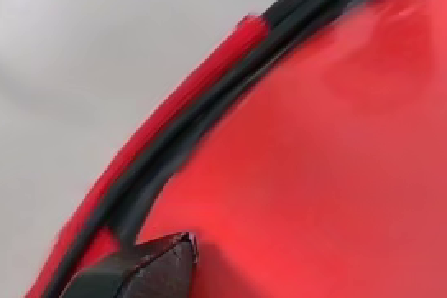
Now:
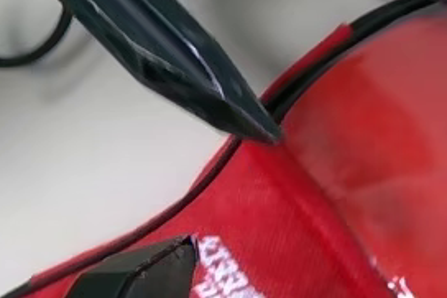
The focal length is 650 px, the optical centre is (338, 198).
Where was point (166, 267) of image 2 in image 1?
on the gripper
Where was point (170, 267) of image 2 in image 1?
on the gripper
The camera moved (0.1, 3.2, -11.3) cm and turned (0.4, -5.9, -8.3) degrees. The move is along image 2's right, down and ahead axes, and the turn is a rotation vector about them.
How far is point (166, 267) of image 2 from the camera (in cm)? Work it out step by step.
Same point in image 1: it moves with the camera, so can't triangulate
Estimated depth ~ 9.0 cm
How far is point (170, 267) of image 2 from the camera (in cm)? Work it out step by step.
Same point in image 1: it moves with the camera, so can't triangulate
Estimated depth ~ 9.2 cm
